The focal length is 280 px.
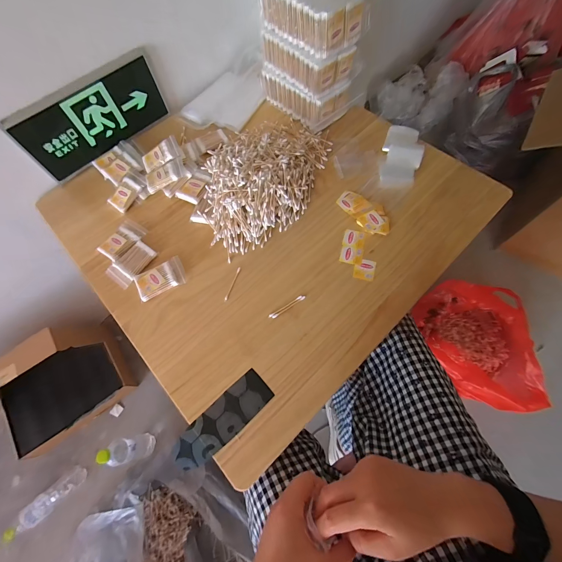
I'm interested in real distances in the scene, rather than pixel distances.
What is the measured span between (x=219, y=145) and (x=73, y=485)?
3.625 feet

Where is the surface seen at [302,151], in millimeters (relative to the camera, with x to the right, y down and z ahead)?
(50, -306, 660)

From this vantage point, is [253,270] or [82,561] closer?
[253,270]

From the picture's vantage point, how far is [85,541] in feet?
2.281

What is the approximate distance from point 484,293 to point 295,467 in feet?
2.778

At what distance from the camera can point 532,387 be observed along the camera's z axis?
2.533ft

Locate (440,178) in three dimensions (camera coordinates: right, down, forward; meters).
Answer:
(0.372, -0.239, 0.650)

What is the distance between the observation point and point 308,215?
24.03 inches

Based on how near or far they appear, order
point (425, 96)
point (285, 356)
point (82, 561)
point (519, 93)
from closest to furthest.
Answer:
point (285, 356), point (82, 561), point (519, 93), point (425, 96)

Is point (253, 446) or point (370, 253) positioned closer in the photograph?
point (253, 446)

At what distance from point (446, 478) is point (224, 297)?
413 mm

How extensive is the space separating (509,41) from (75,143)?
201.2 centimetres

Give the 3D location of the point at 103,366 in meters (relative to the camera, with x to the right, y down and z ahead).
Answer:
(-0.589, 0.283, 0.921)

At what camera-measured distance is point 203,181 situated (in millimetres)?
616

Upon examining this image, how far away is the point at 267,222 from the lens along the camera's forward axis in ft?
1.891

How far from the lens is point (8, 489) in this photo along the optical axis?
0.888 m

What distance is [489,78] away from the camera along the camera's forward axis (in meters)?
1.245

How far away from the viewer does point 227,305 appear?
531 millimetres

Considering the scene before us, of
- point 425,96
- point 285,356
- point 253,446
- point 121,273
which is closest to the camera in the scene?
point 253,446

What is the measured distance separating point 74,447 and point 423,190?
1.267 metres

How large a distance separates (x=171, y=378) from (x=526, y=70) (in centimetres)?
191.4

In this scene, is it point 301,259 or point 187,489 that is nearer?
point 301,259

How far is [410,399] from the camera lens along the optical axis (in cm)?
47.5
